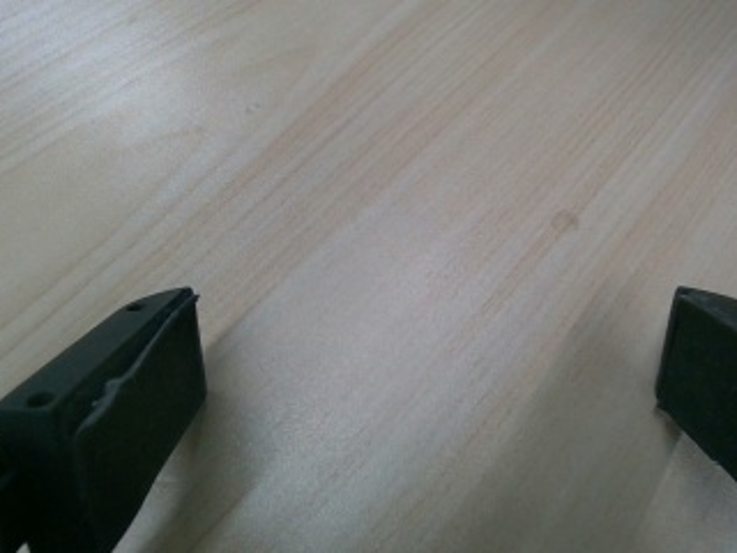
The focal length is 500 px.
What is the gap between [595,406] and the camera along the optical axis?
0.325ft

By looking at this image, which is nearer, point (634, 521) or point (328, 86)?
point (634, 521)

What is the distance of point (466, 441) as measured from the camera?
9.7 cm

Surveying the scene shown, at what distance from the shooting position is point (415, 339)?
106 mm

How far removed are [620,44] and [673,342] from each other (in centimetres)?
10.6

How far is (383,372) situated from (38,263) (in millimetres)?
84

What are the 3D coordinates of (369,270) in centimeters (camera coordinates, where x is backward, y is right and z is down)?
(-11.4, 0.0, -0.1)

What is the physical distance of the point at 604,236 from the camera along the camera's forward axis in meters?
0.117

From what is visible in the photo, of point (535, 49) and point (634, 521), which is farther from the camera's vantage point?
point (535, 49)

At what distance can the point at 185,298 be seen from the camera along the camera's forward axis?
0.083 metres

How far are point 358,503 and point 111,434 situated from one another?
0.156 ft

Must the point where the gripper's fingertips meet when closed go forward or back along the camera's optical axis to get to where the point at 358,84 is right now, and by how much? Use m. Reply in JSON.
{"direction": "forward", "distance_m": 0.028}

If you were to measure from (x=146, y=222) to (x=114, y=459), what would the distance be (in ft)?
0.235

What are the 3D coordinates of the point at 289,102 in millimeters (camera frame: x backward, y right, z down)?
(-138, -22, -48)

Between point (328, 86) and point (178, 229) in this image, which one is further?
point (328, 86)

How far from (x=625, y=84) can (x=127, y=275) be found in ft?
0.461

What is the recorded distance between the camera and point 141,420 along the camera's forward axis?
0.230 ft

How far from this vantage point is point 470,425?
98 mm

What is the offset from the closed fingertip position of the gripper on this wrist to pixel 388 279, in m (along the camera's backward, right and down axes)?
(0.000, -0.008, -0.007)

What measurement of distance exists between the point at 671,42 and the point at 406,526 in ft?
0.503

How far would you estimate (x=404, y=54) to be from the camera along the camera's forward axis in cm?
14.6

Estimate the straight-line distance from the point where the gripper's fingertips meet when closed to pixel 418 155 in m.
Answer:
0.042

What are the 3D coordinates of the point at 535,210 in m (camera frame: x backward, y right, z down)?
(-0.120, 0.041, -0.016)

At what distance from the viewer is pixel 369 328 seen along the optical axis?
10.8 cm

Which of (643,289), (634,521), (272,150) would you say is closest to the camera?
(634,521)

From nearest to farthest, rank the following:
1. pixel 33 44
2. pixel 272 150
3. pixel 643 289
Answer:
pixel 643 289 → pixel 272 150 → pixel 33 44

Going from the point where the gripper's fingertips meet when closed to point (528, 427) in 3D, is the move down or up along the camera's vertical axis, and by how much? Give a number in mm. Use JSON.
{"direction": "down", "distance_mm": 22}
